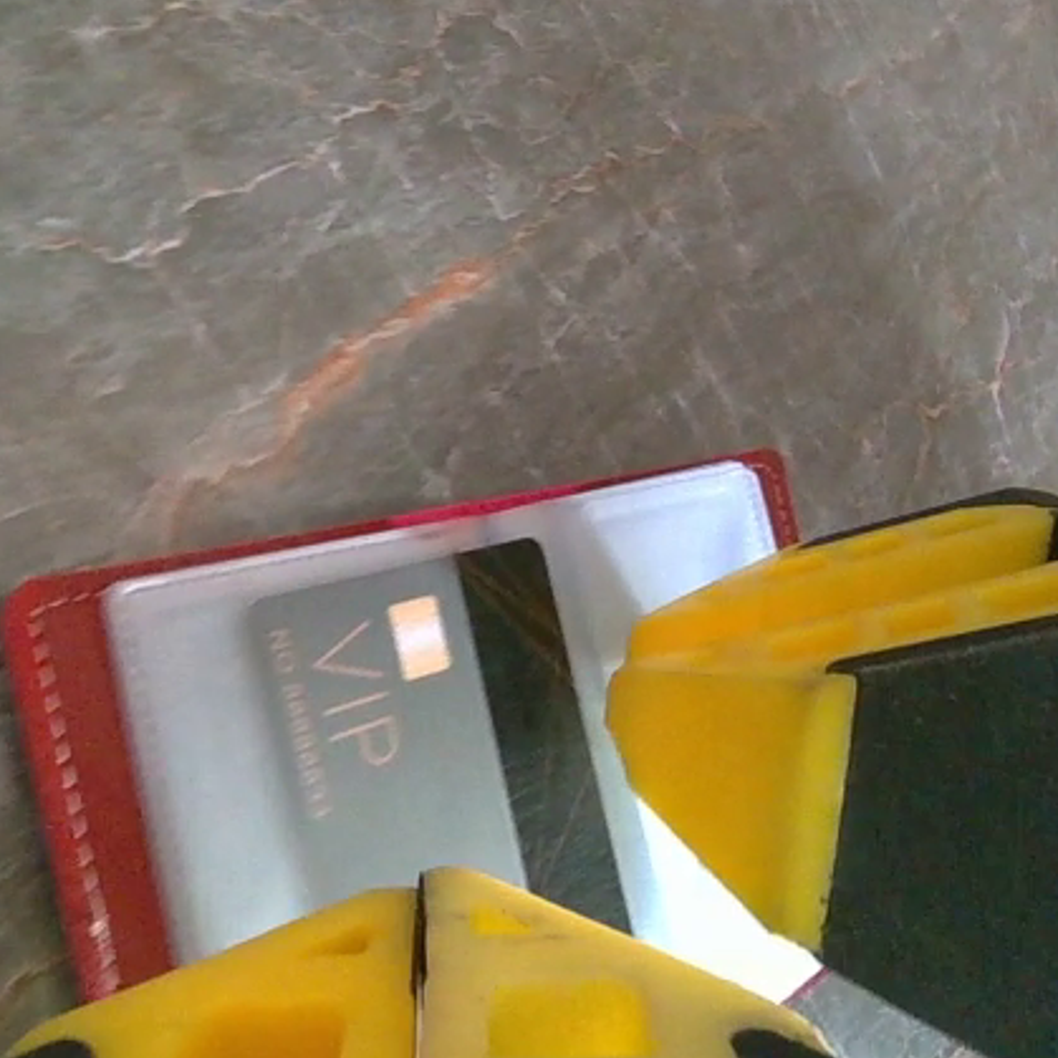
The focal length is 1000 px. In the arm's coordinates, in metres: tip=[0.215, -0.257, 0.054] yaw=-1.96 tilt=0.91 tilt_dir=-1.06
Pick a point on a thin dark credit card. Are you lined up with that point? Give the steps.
Thin dark credit card: at (420, 688)
Spot straight below the gripper: (249, 893)
Gap right in the picture ≈ 0.026 m
Gap up in the picture ≈ 0.026 m
Picture right, in the arm's axes = (cos(yaw), sin(yaw)) = (cos(-1.96), sin(-1.96)) = (-0.379, -0.925)
Picture up, in the arm's axes = (-sin(yaw), cos(yaw)) = (0.925, -0.379)
Move = gap right × picture right + gap up × picture up = 0.026 × (-0.379, -0.925) + 0.026 × (0.925, -0.379) = (0.014, -0.034) m
New position = tip + move = (0.215, -0.257) + (0.014, -0.034) = (0.229, -0.291) m
Distance to move = √(0.014² + (-0.034)²) = 0.037 m
Lined up (within 0.02 m)? 0.037 ≥ 0.02, so no
